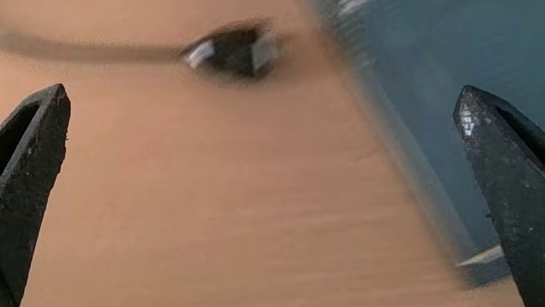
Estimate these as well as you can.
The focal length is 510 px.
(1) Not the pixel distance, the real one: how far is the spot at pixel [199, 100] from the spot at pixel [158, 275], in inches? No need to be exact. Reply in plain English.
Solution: Straight-line distance, the spot at pixel [199, 100] to the spot at pixel [158, 275]: 4 inches.
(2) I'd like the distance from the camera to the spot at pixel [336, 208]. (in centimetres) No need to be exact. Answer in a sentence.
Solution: The estimated depth of the spot at pixel [336, 208] from the camera is 27 centimetres.
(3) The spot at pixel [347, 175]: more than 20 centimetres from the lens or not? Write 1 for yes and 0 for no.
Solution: 1
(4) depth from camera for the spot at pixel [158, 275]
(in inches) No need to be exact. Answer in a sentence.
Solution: The range from the camera to the spot at pixel [158, 275] is 9 inches.
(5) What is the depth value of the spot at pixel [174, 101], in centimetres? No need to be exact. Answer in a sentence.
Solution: The camera is separated from the spot at pixel [174, 101] by 28 centimetres.
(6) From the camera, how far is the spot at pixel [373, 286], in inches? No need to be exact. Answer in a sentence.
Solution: The spot at pixel [373, 286] sits 10 inches from the camera.
